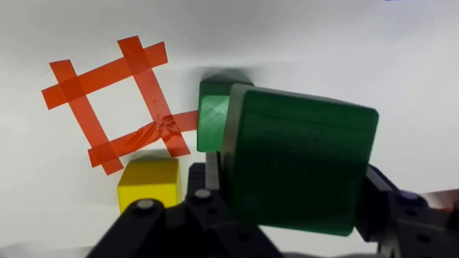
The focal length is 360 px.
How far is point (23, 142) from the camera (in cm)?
33.4
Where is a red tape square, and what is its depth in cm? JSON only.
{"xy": [153, 97], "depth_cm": 32.6}
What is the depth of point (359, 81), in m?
0.33
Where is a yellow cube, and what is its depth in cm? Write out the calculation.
Position in the image: (150, 182)
Endpoints: (117, 186), (180, 178)
Size in pixels = sqrt((180 - 117)**2 + (186 - 178)**2) = 64 px
Actual size ~ 5.2 cm
Depth = focal length * actual size / size in pixels = 360 * 5.2 / 64 = 29.2 cm
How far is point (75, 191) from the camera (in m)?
0.35
